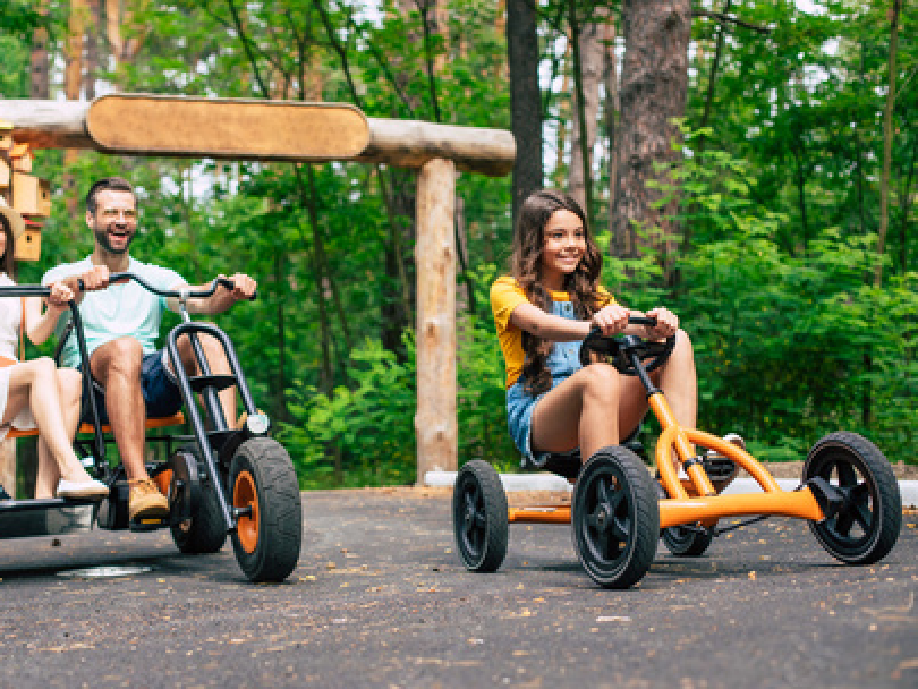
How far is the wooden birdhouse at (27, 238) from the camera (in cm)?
736.7
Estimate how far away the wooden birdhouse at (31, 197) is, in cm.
746.7
